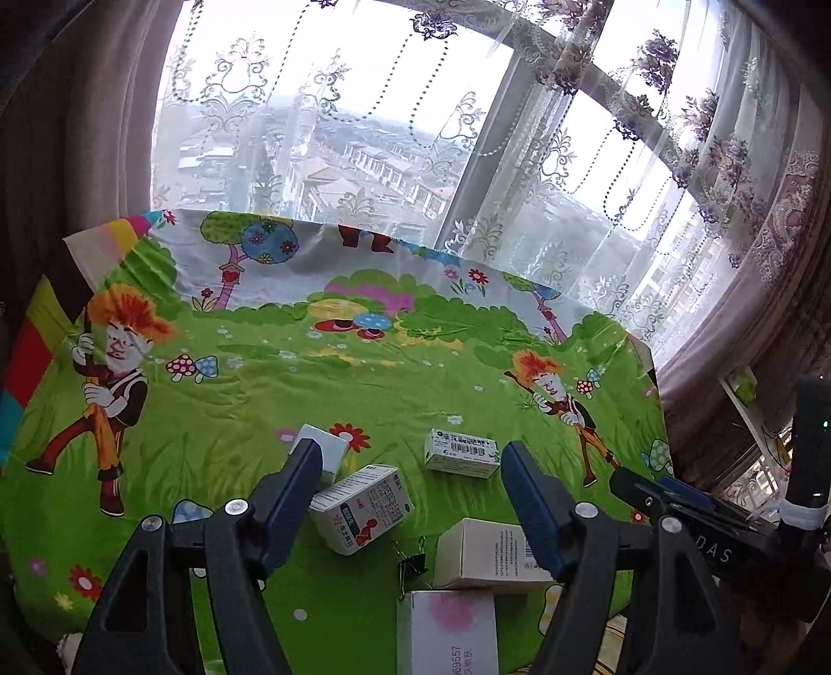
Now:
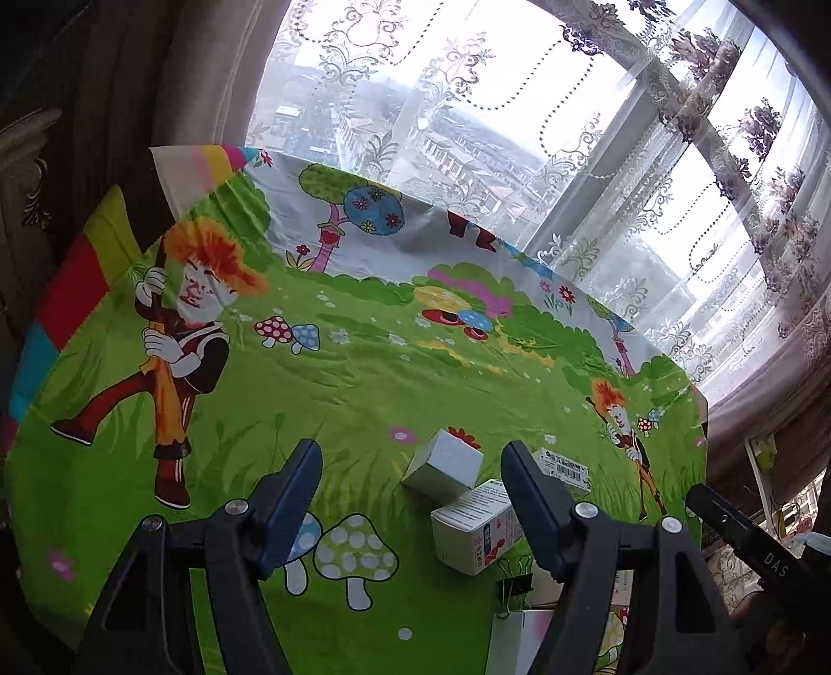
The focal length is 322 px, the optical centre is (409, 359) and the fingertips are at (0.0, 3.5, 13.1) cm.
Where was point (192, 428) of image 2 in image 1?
[123, 454]
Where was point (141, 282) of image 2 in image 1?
[75, 347]
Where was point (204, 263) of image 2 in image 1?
[122, 322]
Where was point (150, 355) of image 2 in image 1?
[90, 403]
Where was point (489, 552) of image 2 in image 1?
[359, 532]
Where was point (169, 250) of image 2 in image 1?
[93, 317]
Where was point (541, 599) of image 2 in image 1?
[442, 580]
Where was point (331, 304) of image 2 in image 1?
[229, 335]
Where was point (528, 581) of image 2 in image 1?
[421, 562]
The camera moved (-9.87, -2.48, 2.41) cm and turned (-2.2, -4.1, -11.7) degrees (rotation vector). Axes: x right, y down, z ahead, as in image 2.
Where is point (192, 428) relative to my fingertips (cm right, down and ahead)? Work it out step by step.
Same point in image 1: (123, 454)
Lens distortion: noticeable, but triangulation still works here
Corrected for the turn = (123, 454) rotated by (2.2, 4.1, 11.7) degrees = (153, 382)
Disparity in y = 382 - 428 = -46 px
Pixels from centre = 382 - 359 = 23 px
Depth = (focal length * move down - pixels from centre * move ahead) / disparity = (322 * (-2.48) - 23 * 2.41) / (-46) = (-798.56 - 55.43) / (-46) = -853.99 / (-46) = 18.6 cm
Right of the camera ~ -15.4 cm
Down from the camera ~ 4.9 cm
Offset = (right, down, depth) - fingertips = (-15.4, 4.9, 18.6) - (0.0, 3.5, 13.1) = (-15.4, 1.4, 5.5) cm
Between the fingers? no
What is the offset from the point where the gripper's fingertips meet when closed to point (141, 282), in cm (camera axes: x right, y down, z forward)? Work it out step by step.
Same point in image 1: (75, 347)
Lens distortion: too large to triangulate
Depth ~ 18.9 cm
Right of the camera ~ -22.1 cm
Down from the camera ~ -6.3 cm
Offset = (right, down, depth) - fingertips = (-22.1, -6.3, 18.9) - (0.0, 3.5, 13.1) = (-22.1, -9.8, 5.8) cm
Between the fingers? no
